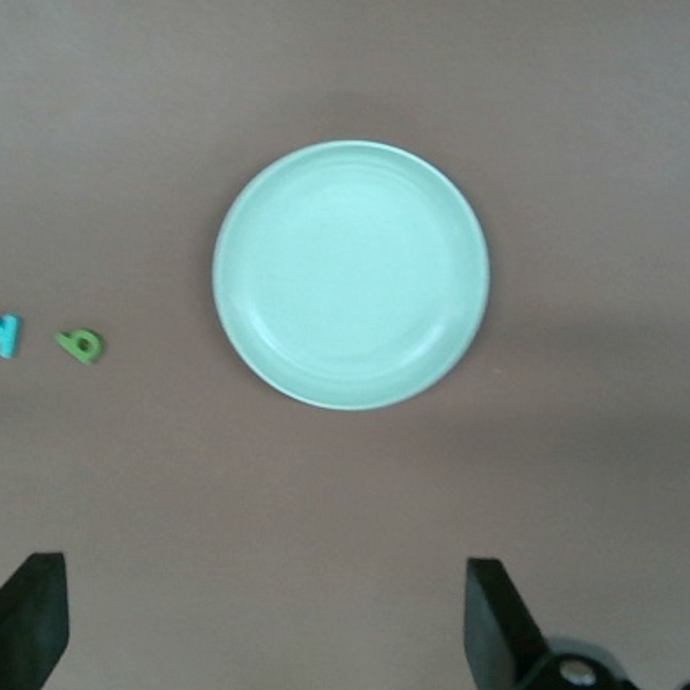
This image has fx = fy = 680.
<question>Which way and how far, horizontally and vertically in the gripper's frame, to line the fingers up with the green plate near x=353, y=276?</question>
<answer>right 42 mm / up 56 mm</answer>
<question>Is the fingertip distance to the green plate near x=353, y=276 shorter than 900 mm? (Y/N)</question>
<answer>Y</answer>
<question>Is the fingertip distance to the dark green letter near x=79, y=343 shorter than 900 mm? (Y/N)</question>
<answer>Y</answer>
